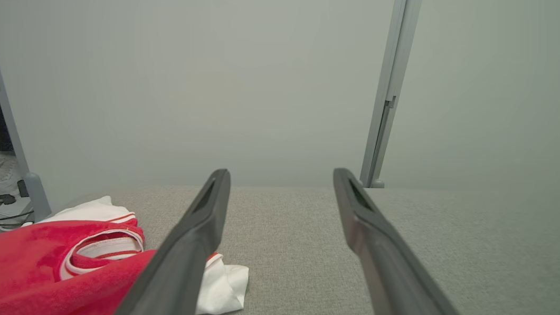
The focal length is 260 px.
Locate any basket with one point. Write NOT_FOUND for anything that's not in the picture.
NOT_FOUND
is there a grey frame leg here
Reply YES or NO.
YES
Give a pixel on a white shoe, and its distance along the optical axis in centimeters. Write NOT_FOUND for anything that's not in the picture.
NOT_FOUND
